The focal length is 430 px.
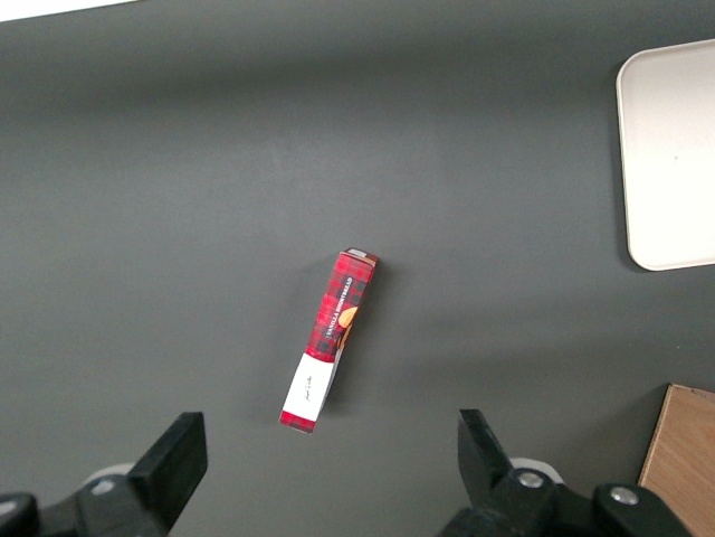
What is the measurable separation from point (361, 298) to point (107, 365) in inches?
14.76

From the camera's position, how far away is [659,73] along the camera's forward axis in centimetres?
52.3

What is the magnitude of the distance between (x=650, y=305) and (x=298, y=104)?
1.699 feet

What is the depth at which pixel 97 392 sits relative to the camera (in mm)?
596

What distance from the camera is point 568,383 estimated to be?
0.57 meters

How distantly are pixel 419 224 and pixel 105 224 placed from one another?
0.41 metres

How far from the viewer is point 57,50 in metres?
0.55

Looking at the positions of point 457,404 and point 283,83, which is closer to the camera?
point 283,83

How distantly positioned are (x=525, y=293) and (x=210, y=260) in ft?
1.35

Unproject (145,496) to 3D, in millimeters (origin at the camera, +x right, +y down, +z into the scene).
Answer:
(-51, 53, 102)

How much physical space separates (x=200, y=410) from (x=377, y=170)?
0.41m

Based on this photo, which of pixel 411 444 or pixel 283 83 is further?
pixel 411 444

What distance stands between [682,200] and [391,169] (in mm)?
365

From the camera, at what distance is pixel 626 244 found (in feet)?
1.80

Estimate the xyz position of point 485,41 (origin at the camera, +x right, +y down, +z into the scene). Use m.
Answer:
(0.152, -0.284, 0.526)

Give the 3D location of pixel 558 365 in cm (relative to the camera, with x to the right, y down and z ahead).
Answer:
(25.9, 11.9, 56.5)

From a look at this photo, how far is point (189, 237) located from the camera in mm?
568

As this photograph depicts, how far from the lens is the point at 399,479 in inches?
23.38

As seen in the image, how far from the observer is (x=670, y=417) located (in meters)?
0.54

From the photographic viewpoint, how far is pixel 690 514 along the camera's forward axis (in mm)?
510
